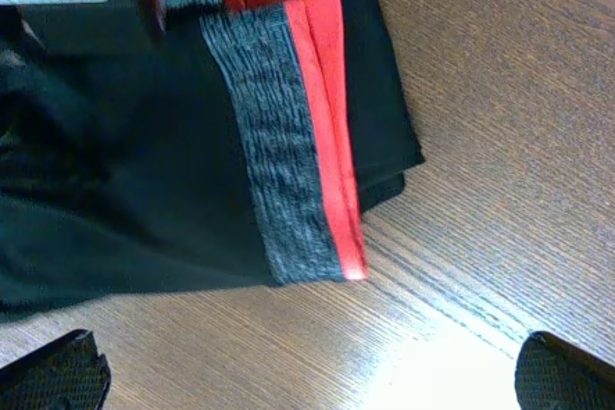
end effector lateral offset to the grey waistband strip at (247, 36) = Left: 3 cm.
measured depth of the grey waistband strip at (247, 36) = 21 cm.
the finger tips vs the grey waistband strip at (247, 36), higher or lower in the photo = Lower.
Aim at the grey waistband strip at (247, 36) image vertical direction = Up.
